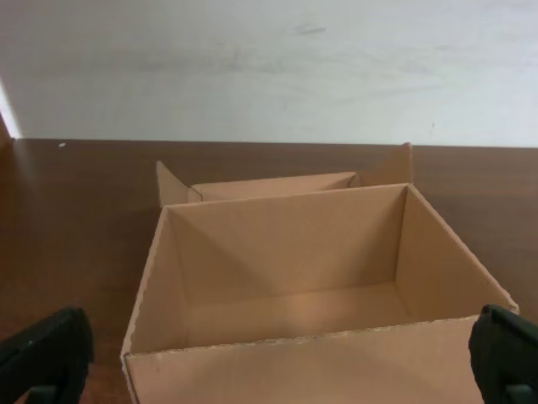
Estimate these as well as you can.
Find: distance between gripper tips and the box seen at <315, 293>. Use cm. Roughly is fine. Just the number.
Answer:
26
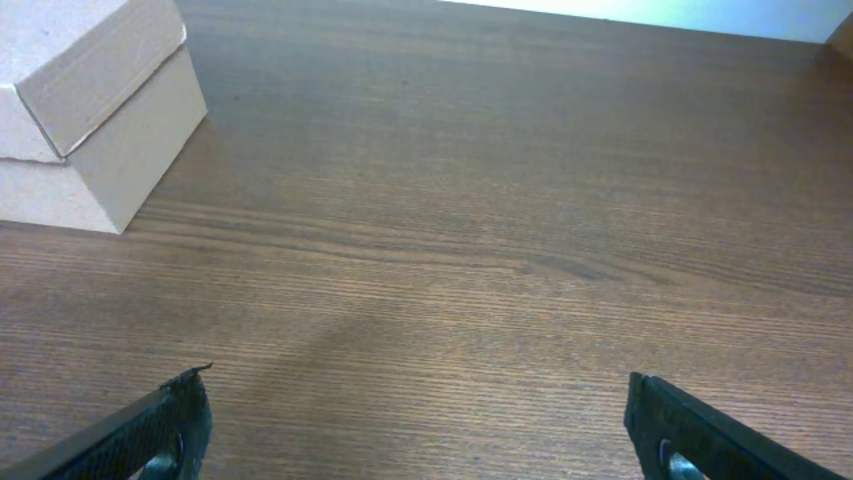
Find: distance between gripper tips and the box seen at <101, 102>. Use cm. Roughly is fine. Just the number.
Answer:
24
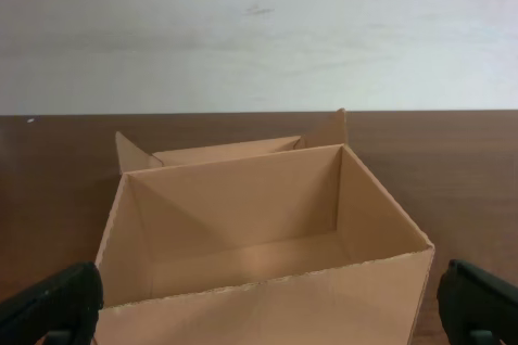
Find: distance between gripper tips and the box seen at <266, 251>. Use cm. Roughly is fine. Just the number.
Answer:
25
